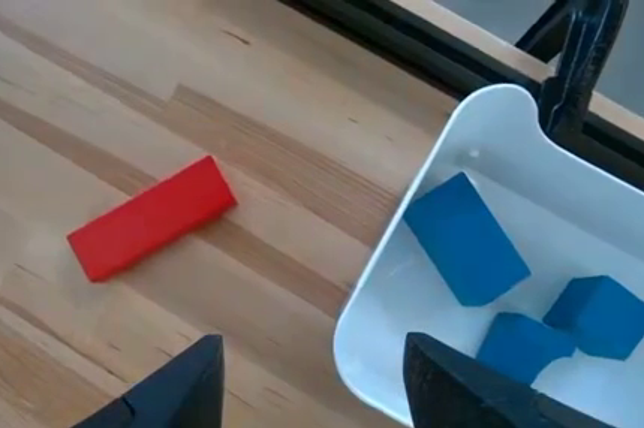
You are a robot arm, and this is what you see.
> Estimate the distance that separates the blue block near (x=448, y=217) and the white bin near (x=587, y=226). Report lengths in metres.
0.09 m
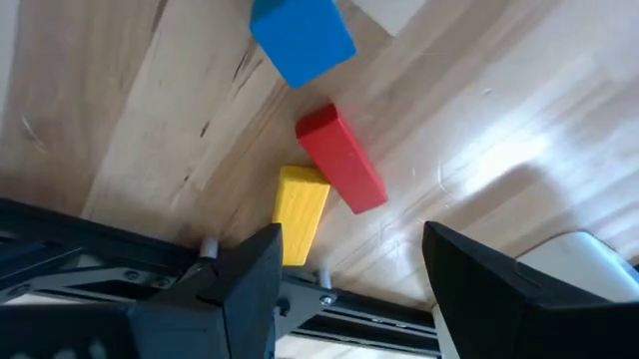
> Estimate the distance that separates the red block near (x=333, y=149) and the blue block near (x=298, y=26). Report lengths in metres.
0.07 m
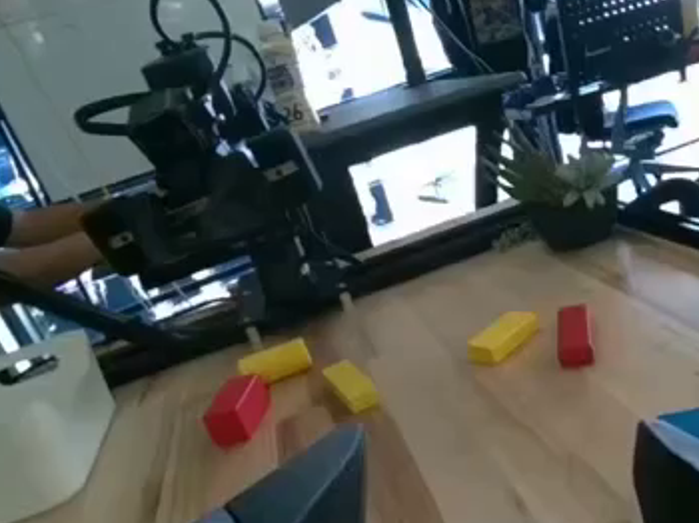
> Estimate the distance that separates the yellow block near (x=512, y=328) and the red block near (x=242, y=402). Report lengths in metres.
0.22 m
